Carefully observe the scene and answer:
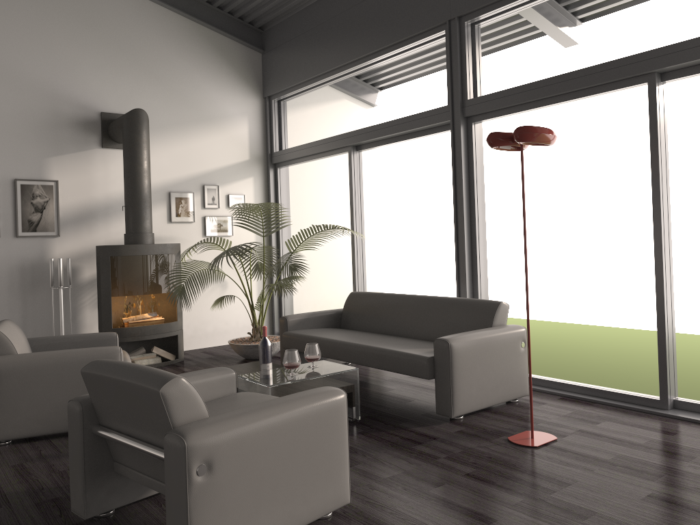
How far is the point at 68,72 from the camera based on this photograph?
20.7 ft

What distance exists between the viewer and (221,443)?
2151 millimetres

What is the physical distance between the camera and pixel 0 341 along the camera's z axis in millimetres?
3846

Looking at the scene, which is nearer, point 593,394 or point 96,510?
point 96,510

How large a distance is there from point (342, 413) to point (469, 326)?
2112 millimetres

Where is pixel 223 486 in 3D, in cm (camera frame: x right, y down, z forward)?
(-45, 88, 215)

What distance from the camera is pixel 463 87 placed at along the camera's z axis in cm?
516

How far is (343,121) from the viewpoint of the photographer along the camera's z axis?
8.53m

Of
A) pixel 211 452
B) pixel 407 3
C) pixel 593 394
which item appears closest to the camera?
pixel 211 452

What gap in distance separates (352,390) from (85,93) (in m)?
4.51

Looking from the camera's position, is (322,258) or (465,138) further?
(322,258)

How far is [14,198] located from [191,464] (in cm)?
493

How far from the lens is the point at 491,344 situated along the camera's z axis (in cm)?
411

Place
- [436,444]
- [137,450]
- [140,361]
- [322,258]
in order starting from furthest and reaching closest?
[322,258] → [140,361] → [436,444] → [137,450]

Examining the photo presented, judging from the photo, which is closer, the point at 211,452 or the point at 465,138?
the point at 211,452

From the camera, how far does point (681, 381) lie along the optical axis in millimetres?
4747

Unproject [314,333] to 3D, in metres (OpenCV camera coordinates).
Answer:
(-0.31, 0.80, 5.15)

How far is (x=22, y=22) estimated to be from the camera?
606 centimetres

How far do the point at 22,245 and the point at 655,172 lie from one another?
5.66 meters

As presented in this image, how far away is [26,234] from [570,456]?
5.34 metres

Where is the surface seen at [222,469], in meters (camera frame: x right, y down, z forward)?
(-0.45, 0.82, 2.15)

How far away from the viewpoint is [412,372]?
4050mm

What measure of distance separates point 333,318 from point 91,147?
10.5 feet
